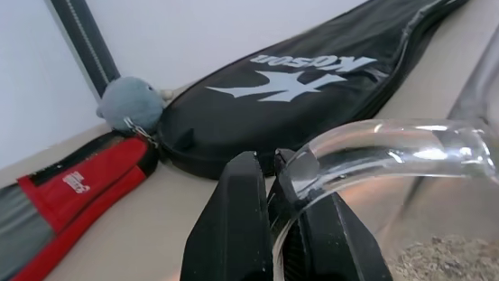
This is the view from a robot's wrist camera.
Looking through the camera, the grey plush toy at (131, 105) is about 15.5 in away.
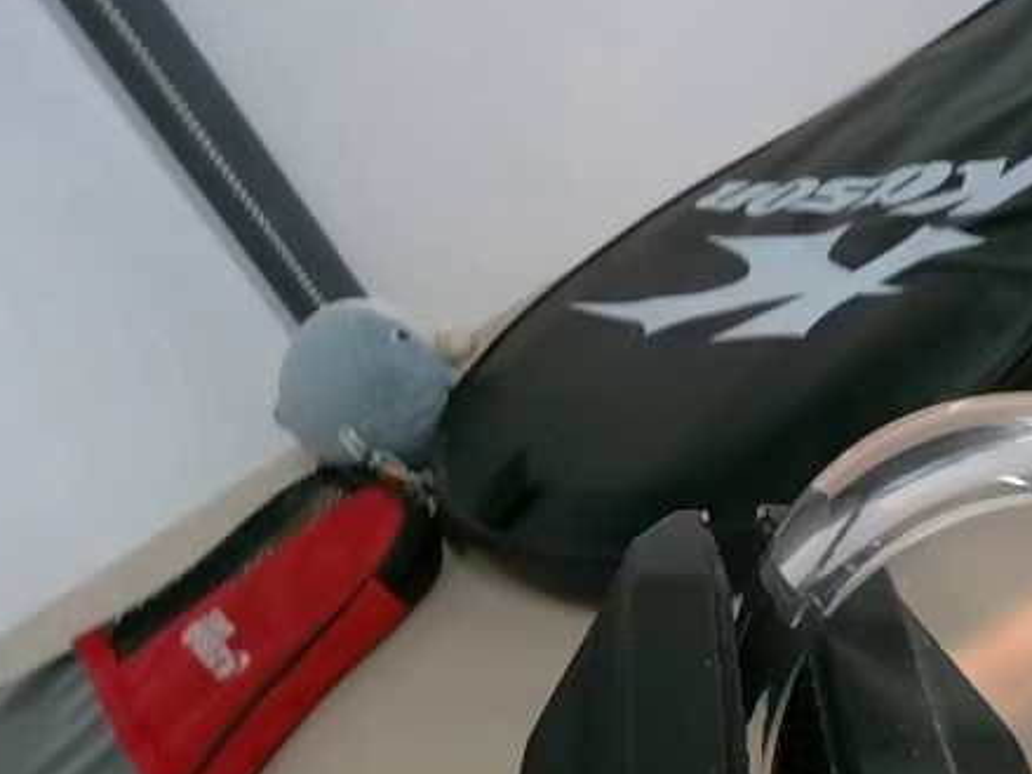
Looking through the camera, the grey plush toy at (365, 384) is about 13.9 in away.
